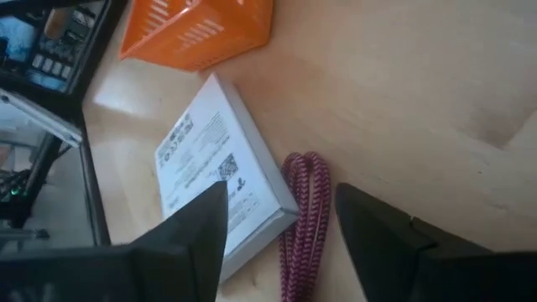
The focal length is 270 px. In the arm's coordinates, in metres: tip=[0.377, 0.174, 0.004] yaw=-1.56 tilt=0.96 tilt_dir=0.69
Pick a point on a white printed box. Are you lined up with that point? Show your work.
White printed box: at (213, 150)
Spot straight below the gripper: (308, 199)
Gap right in the image: about -0.048 m
Gap up in the image: about 0.030 m
Image right, in the arm's axes = (cos(yaw), sin(yaw)) = (cos(-1.56), sin(-1.56)) = (0.011, -1.000)
Image up, in the arm's axes = (-sin(yaw), cos(yaw)) = (1.000, 0.011)
Move = gap right * image right + gap up * image up = -0.048 * (0.011, -1.000) + 0.030 * (1.000, 0.011) = (0.029, 0.048) m
New position = tip + move = (0.377, 0.174) + (0.029, 0.048) = (0.406, 0.222) m
Length of the move = sqrt(0.029^2 + 0.048^2) = 0.056 m
Lined up (within 0.02 m)? 0.056 >= 0.02, so no
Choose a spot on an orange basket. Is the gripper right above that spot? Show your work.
Orange basket: at (189, 33)
Spot straight below the gripper: (308, 199)
Gap right in the image: about -0.062 m
Gap up in the image: about 0.105 m
Image right, in the arm's axes = (cos(yaw), sin(yaw)) = (cos(-1.56), sin(-1.56)) = (0.011, -1.000)
Image up, in the arm's axes = (-sin(yaw), cos(yaw)) = (1.000, 0.011)
Move = gap right * image right + gap up * image up = -0.062 * (0.011, -1.000) + 0.105 * (1.000, 0.011) = (0.104, 0.063) m
New position = tip + move = (0.377, 0.174) + (0.104, 0.063) = (0.481, 0.237) m
Length of the move = sqrt(0.104^2 + 0.063^2) = 0.122 m
Lined up (within 0.02 m)? 0.122 >= 0.02, so no
